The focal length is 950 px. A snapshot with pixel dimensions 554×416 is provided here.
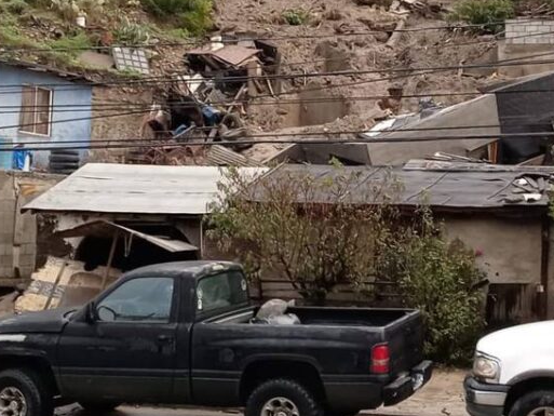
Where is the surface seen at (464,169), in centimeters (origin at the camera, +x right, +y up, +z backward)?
(349, 72, -1769)

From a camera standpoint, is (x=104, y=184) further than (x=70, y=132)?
No

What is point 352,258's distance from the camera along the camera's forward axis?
1510 cm

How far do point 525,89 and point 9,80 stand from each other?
13619 millimetres

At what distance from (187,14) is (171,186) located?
73.9ft

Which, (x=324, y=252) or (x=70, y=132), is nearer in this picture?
(x=324, y=252)

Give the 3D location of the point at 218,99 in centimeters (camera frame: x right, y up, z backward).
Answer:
(-190, 353, -3089)

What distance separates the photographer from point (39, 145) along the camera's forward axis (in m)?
24.5

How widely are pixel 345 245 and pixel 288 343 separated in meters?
5.83

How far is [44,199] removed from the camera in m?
18.5

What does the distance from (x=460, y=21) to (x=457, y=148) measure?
48.6 feet

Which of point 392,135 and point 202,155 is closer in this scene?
point 392,135

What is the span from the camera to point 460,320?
14377mm

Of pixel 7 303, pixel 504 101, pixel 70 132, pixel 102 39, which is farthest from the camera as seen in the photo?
pixel 102 39

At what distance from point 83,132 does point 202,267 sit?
59.6 ft

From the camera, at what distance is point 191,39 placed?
123ft

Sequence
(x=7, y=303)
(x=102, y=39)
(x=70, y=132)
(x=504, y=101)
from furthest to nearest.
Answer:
1. (x=102, y=39)
2. (x=70, y=132)
3. (x=504, y=101)
4. (x=7, y=303)

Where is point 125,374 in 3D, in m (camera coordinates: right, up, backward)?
(-1.58, -1.73, -9.85)

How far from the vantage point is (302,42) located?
123 ft

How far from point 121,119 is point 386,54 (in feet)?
38.3

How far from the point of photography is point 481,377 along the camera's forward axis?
895 cm

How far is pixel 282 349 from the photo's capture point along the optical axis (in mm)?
9384

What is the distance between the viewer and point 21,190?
20.9 m
